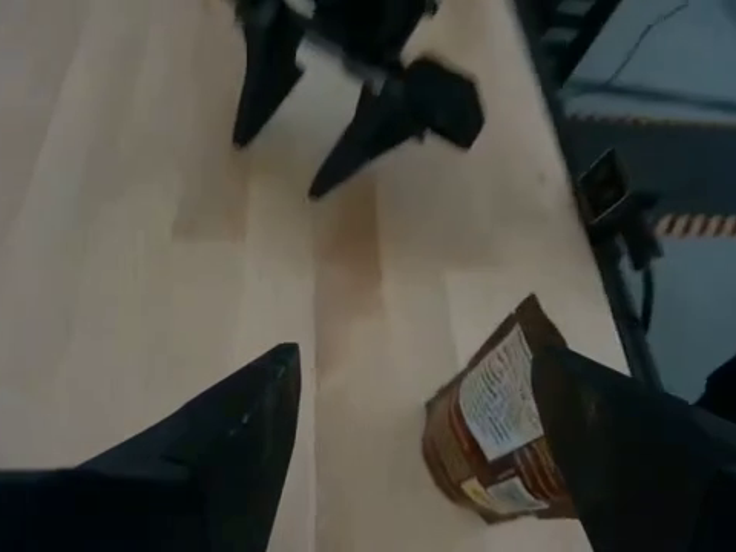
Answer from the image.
<question>how far apart the jar at column 500, row 422 and the spot at pixel column 307, row 140
I need it in cm.</question>
<answer>around 23.9 cm</answer>
<question>What is the depth value of the spot at pixel column 568, row 132 (cm)?</question>
<answer>around 41.1 cm</answer>
<question>Any idea how far the spot at pixel column 629, row 477 is from the spot at pixel column 732, row 216 (cm)?</question>
<answer>around 199.5 cm</answer>
<question>Say the depth of the spot at pixel column 462, row 506. I need it in cm.</question>
<answer>around 24.3 cm</answer>
<question>I'm trying to tell which is farther from the camera, the jar at column 500, row 422 or the spot at pixel column 629, row 477.</question>
<answer>the jar at column 500, row 422</answer>
<question>In this picture, how far from the camera is the spot at pixel column 704, row 342 (cm)?</question>
<answer>around 135.8 cm</answer>
